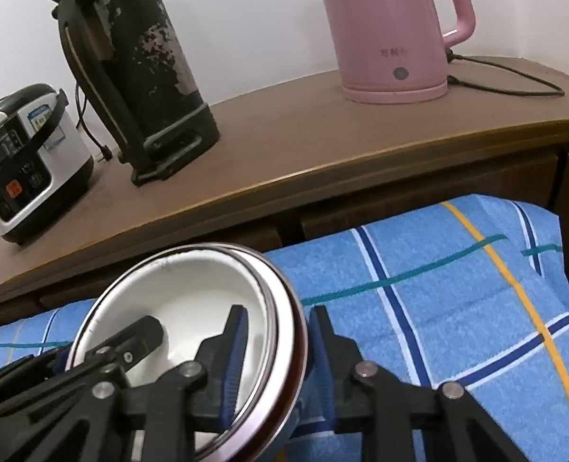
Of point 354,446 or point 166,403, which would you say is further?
point 354,446

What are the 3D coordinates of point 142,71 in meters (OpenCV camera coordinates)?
(-0.138, -0.160, 0.232)

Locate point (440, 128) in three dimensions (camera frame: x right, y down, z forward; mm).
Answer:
(137, -91, 218)

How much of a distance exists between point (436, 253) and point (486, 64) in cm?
47.5

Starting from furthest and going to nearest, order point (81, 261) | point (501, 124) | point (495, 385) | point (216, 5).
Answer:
point (216, 5)
point (81, 261)
point (501, 124)
point (495, 385)

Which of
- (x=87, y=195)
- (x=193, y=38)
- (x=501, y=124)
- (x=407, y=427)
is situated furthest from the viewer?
(x=193, y=38)

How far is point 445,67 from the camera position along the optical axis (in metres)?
0.270

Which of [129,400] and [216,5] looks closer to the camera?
[129,400]

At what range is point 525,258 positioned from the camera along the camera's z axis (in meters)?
0.152

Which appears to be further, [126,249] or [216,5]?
[216,5]

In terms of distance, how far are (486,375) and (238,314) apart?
0.129m

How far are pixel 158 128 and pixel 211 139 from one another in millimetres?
66

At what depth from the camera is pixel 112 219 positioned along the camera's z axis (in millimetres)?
255

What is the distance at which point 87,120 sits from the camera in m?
0.503

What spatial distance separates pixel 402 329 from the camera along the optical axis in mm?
146

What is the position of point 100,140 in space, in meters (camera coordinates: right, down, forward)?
(-0.409, -0.208, 0.536)

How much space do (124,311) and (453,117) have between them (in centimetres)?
31.0

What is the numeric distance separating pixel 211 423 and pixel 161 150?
27.4 centimetres

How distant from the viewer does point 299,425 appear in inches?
4.77

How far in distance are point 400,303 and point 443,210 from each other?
0.095 meters

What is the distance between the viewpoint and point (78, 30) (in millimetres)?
168

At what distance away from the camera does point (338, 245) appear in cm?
21.1

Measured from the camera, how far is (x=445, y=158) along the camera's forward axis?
212 millimetres
